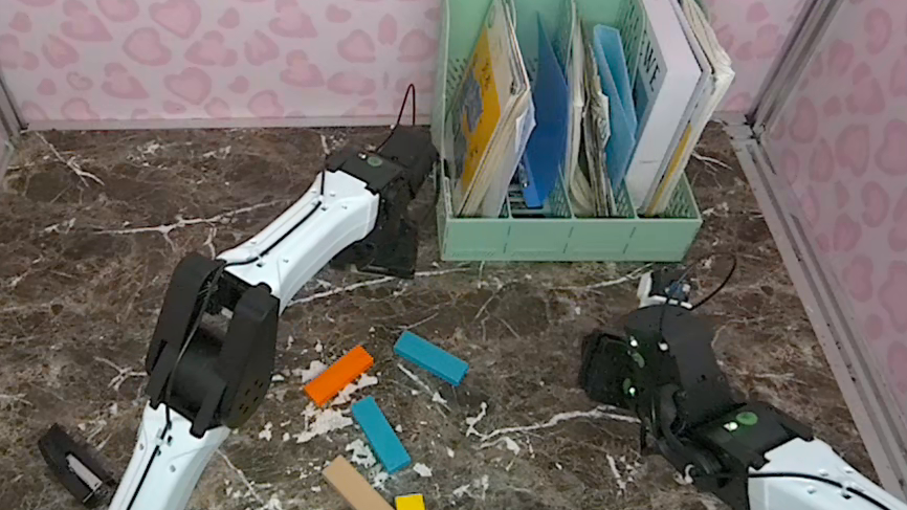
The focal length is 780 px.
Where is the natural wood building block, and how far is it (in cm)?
(370, 505), 85.6 cm
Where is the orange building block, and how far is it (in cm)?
(339, 374), 96.0 cm
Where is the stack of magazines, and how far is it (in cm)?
(588, 108), 92.7 cm
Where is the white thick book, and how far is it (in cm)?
(666, 103), 94.8 cm
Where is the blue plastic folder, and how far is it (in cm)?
(547, 142), 98.5 cm
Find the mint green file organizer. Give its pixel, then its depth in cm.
(580, 98), 93.4 cm
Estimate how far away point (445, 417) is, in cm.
92.7
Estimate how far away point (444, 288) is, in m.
1.04
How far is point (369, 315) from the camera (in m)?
1.02
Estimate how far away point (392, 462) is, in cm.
88.4
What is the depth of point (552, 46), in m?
1.09
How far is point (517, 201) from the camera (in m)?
1.12
